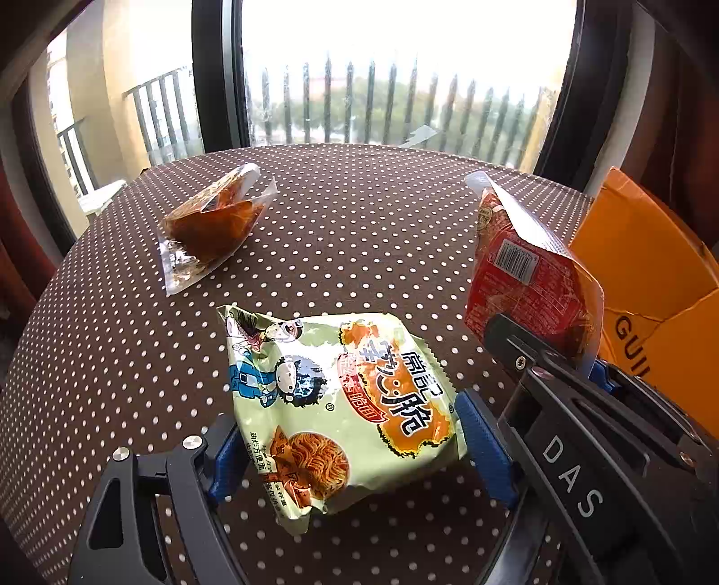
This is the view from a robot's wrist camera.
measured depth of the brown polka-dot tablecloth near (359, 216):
220 millimetres
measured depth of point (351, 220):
216 millimetres
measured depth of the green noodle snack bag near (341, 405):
87 millimetres
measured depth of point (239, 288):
165 millimetres
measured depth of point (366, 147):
329 millimetres
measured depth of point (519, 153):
506 millimetres
